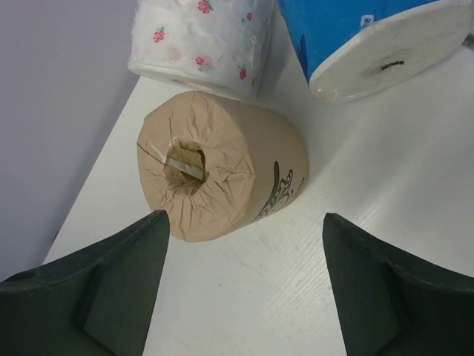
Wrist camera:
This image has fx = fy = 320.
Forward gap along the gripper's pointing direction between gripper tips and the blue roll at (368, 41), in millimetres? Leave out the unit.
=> 88
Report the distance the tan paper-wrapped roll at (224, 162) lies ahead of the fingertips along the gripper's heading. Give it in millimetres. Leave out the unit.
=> 58
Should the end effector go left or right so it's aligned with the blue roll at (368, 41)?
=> right
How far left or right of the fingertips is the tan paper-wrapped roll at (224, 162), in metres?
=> 0.014 left
